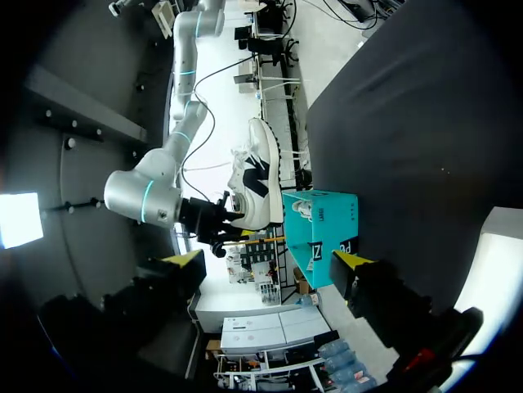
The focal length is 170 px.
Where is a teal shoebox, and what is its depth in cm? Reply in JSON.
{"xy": [331, 229], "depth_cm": 46.0}
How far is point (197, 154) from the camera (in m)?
3.164
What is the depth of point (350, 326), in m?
1.549
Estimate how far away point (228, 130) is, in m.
3.170
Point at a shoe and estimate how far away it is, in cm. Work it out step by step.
Position in the image: (253, 183)
Opposite edges: (232, 175), (278, 172)
Span in pixels = sqrt((278 - 232)^2 + (175 - 172)^2) = 46 px
True span ≈ 10.9 cm
Depth = focal length * true span / span in pixels = 170 * 10.9 / 46 = 40.3 cm
